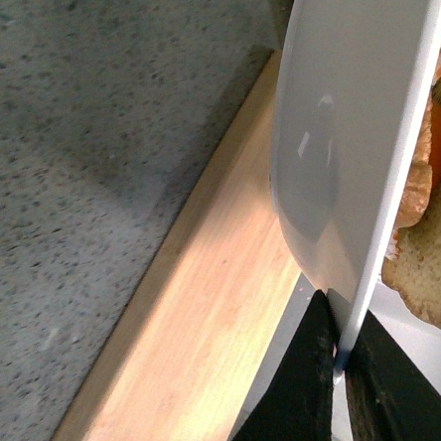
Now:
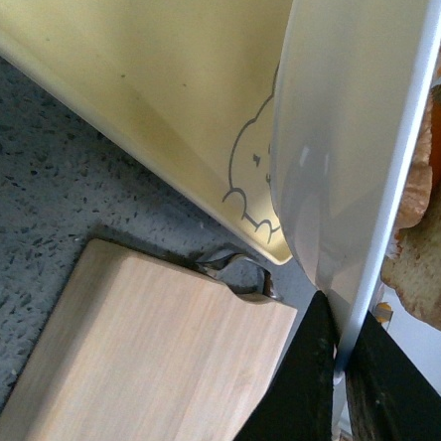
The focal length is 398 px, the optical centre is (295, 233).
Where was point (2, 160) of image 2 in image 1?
out of view
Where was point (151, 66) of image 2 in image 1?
out of view
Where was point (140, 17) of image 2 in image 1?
out of view
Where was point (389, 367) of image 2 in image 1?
on the gripper
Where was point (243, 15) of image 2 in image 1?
out of view
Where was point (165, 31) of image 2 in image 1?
out of view
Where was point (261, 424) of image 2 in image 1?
on the gripper
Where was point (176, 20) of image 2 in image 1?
out of view
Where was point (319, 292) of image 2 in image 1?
on the gripper
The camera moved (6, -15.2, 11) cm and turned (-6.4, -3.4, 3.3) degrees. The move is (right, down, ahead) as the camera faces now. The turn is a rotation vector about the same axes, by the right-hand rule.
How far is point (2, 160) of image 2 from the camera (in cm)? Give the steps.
In image 1: out of view, so can't triangulate
Estimated depth ≈ 9.7 cm
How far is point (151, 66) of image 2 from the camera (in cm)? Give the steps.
In image 1: out of view, so can't triangulate
Estimated depth ≈ 12.3 cm
